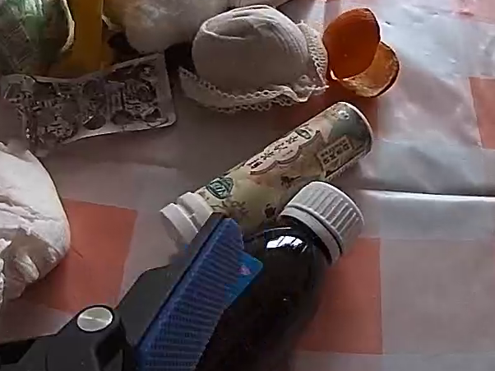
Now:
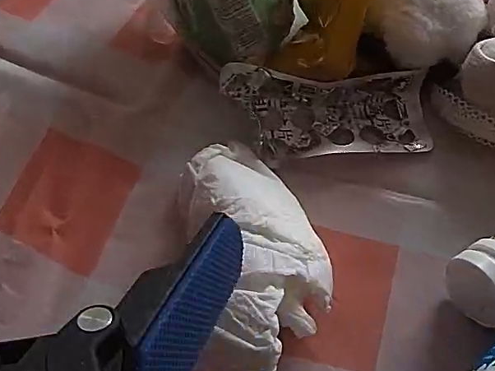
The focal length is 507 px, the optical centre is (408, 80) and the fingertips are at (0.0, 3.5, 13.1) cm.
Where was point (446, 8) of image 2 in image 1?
out of view
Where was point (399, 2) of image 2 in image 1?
out of view
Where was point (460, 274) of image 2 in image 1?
[166, 226]
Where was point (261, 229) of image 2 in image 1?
[3, 197]
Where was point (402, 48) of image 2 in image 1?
[136, 38]
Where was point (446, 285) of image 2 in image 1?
[172, 239]
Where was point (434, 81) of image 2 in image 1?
[178, 63]
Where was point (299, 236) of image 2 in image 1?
[32, 201]
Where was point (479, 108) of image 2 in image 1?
[204, 79]
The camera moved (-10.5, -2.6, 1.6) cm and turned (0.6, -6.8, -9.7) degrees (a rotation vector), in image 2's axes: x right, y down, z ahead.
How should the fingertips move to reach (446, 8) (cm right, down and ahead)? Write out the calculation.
In image 1: out of view, so can't triangulate
Estimated depth ≈ 24.3 cm
Right of the camera = (x - centre x) * depth / focal length = (446 - 408) * 24.3 / 507 = 1.8 cm
Down from the camera = (y - centre y) * depth / focal length = (8 - 80) * 24.3 / 507 = -3.5 cm
Offset = (right, down, depth) - fingertips = (1.8, -3.5, 24.3) - (0.0, 3.5, 13.1) = (1.8, -7.0, 11.2) cm
Would closing now pinch that exact spot? no
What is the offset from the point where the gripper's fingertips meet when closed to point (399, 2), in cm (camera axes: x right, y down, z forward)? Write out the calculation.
In image 1: out of view, so can't triangulate
Estimated depth ≈ 24.1 cm
Right of the camera = (x - centre x) * depth / focal length = (399 - 408) * 24.1 / 507 = -0.4 cm
Down from the camera = (y - centre y) * depth / focal length = (2 - 80) * 24.1 / 507 = -3.7 cm
Offset = (right, down, depth) - fingertips = (-0.4, -3.7, 24.1) - (0.0, 3.5, 13.1) = (-0.4, -7.2, 11.0) cm
Would closing now pinch that exact spot? no
